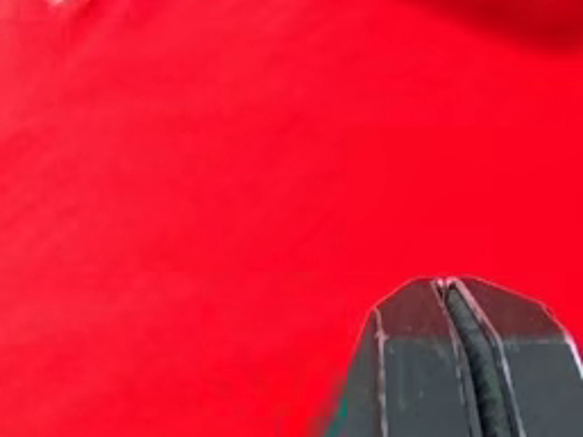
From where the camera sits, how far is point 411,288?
9.0cm

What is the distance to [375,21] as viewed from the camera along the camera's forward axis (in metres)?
0.20

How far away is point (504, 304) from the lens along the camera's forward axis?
0.267 ft

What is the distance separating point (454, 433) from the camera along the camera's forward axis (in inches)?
2.53

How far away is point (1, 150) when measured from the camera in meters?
0.22
